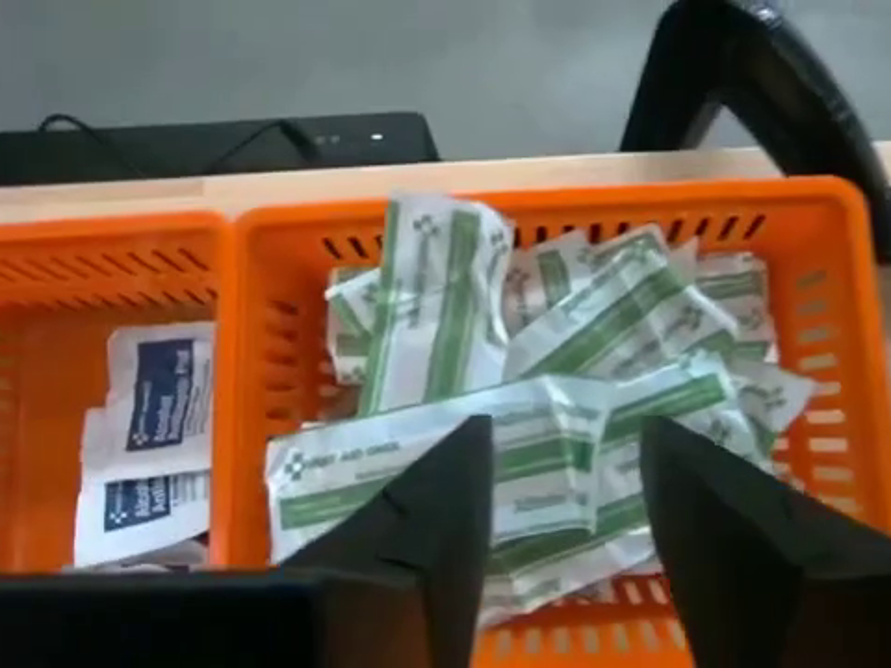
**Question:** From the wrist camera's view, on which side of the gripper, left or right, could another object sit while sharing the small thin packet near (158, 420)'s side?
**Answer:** left

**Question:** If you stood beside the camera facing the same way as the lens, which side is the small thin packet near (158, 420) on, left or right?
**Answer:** left

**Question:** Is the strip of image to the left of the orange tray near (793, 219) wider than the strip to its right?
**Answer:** yes

